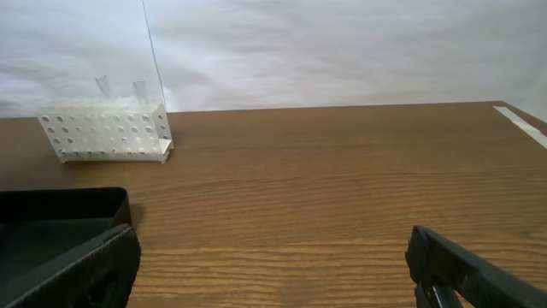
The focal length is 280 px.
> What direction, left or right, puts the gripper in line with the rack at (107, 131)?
left
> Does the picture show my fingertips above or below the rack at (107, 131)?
below
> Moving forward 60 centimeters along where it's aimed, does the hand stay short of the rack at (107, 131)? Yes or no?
no
